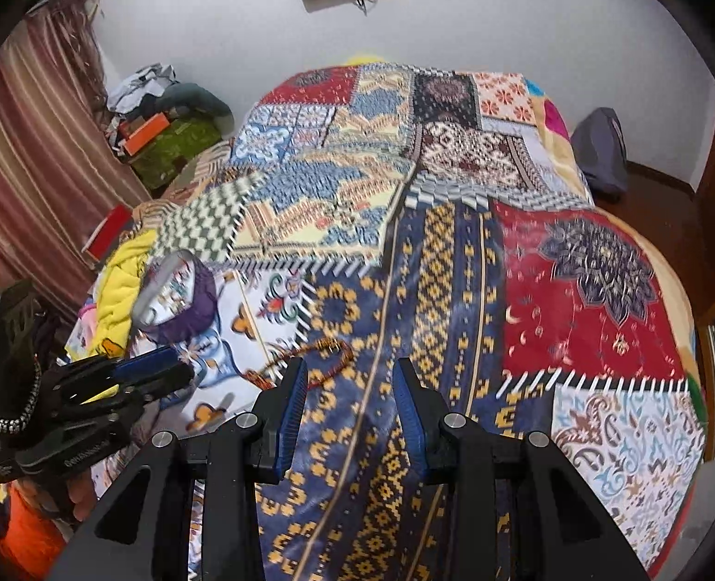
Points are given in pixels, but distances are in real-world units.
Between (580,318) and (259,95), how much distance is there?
174.8cm

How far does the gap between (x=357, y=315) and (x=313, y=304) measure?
0.039m

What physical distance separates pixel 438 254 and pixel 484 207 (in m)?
0.077

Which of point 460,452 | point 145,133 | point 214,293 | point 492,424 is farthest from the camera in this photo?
point 145,133

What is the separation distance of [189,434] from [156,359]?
6.7 cm

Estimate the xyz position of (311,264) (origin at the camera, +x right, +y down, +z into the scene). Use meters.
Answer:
(-0.038, -0.022, 0.234)

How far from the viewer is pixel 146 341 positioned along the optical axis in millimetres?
248

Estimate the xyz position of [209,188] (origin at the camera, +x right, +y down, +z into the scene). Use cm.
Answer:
(-30.4, -21.5, 51.0)

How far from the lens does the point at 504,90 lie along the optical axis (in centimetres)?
45.2

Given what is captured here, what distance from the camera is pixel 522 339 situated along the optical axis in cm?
15.3

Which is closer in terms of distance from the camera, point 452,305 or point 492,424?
point 492,424

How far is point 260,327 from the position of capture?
0.234 meters

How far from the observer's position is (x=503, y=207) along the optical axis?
24.4cm

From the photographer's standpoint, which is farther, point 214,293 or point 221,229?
point 221,229

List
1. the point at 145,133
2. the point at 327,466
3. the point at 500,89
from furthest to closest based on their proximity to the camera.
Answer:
the point at 145,133 → the point at 500,89 → the point at 327,466

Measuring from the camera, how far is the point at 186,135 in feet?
4.107

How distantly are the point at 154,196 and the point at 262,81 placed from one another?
103.9cm

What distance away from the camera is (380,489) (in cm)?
13.8

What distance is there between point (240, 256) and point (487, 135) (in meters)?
0.489

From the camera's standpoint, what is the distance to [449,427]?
0.242ft

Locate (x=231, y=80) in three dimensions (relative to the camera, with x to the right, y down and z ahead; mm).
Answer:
(-704, -1209, 1187)

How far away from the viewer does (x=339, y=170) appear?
31.0cm
